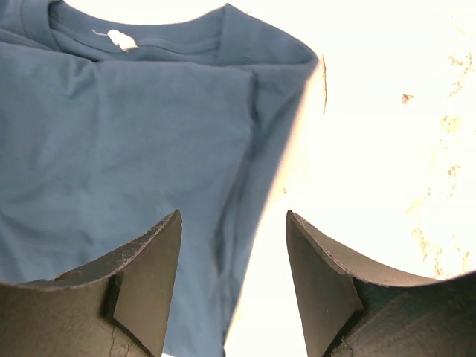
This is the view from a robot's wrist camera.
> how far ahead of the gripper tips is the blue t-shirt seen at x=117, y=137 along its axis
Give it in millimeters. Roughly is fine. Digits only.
97
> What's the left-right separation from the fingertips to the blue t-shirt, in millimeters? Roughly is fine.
left: 93
